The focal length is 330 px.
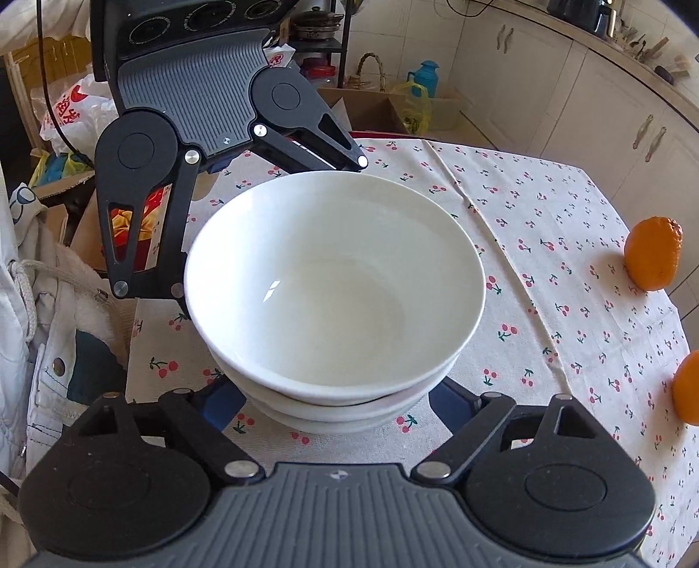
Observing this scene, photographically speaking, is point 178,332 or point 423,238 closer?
point 423,238

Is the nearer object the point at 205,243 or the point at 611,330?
the point at 205,243

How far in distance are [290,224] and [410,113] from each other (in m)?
1.276

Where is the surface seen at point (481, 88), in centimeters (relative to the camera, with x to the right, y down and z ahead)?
(71.2, -106.0, 125.9)

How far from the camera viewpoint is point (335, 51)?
1053 mm

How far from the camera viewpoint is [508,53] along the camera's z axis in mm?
983

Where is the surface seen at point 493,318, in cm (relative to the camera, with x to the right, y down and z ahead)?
(11.3, 1.3, 22.0)

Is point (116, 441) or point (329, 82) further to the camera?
point (329, 82)

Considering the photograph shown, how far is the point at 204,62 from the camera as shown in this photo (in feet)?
0.396

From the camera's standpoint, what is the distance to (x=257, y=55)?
5.35 inches

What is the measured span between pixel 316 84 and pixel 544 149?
988 mm

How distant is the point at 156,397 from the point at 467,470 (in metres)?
0.173

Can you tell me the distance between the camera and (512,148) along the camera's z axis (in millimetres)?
1184

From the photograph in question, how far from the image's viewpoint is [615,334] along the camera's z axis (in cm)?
22.3

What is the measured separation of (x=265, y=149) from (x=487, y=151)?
12.78 inches

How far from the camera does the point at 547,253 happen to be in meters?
0.267

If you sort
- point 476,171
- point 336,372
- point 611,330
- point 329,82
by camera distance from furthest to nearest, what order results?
point 329,82, point 476,171, point 611,330, point 336,372

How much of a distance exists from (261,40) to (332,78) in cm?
133.3

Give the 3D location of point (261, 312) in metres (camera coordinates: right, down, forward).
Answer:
(-0.034, 0.005, 0.141)

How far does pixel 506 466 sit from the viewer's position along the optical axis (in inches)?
2.04

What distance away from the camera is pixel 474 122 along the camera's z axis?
1.403 meters

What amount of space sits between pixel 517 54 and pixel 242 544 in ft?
5.314

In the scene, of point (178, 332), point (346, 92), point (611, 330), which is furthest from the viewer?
point (346, 92)
